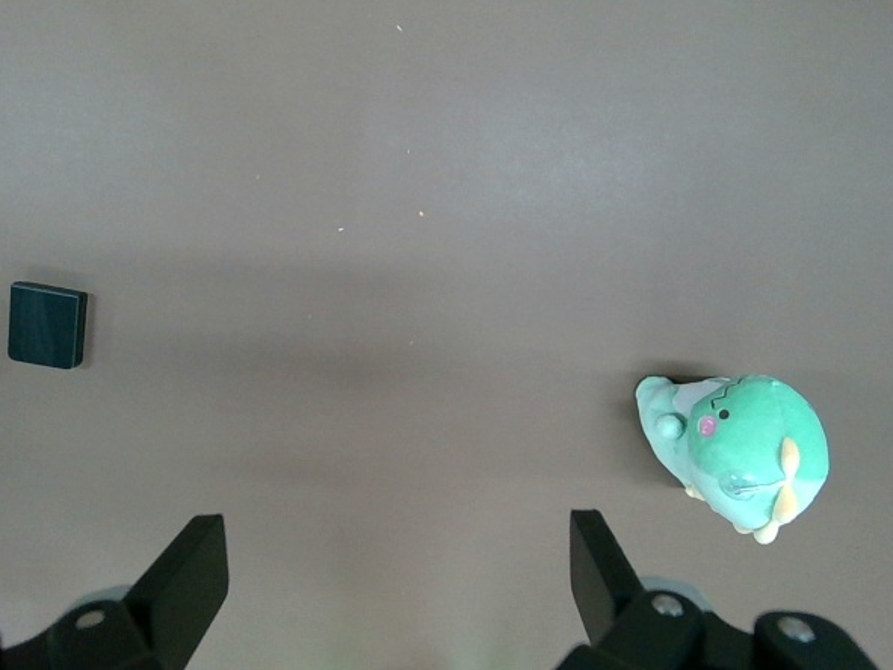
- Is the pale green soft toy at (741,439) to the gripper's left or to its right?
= right
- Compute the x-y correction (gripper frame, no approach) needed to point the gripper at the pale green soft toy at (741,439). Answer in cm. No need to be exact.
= 25 right, 7 down
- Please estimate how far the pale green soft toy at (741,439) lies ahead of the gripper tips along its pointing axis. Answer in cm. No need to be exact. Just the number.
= 28
